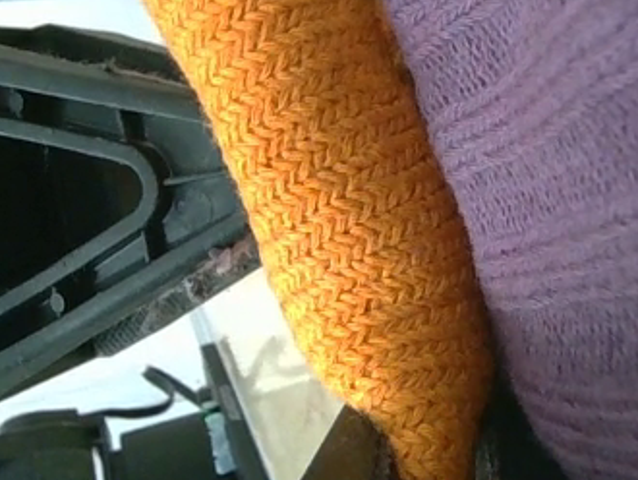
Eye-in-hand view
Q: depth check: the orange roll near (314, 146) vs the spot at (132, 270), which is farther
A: The spot at (132, 270)
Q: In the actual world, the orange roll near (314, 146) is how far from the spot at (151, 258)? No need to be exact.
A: 3 centimetres
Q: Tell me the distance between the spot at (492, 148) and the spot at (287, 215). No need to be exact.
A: 2 centimetres
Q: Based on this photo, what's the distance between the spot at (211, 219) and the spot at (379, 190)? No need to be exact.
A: 3 centimetres
